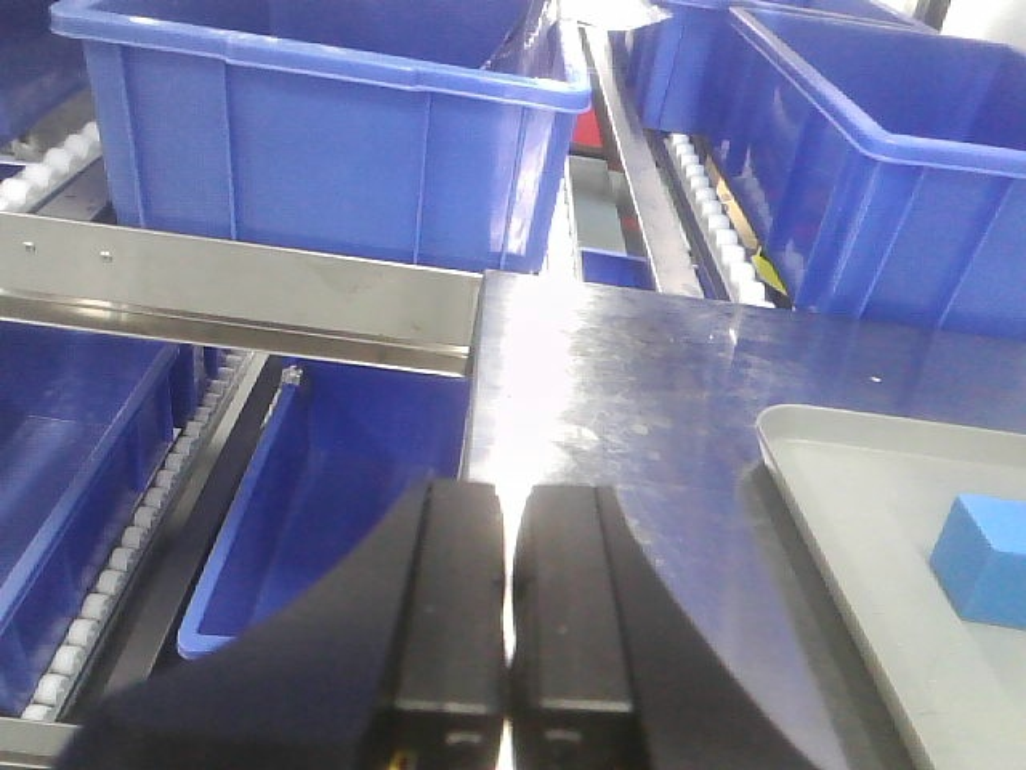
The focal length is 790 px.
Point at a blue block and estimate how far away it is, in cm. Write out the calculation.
Pixel: (978, 560)
Edge pixels: (977, 496), (977, 621)
Size in the image = 621 - 496 = 125 px
Real size ≈ 4.7 cm
Depth = focal length * real size / size in the image = 790 * 4.7 / 125 = 29.7 cm
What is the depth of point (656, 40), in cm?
87.0
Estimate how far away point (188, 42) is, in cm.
49.2
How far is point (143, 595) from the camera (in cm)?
97.4
